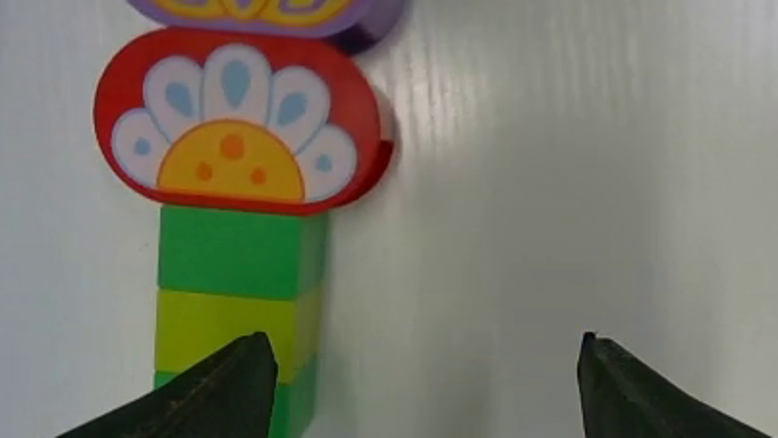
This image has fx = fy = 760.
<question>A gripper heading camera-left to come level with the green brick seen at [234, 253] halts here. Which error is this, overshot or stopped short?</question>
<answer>stopped short</answer>
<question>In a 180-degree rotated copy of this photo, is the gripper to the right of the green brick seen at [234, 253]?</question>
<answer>no</answer>
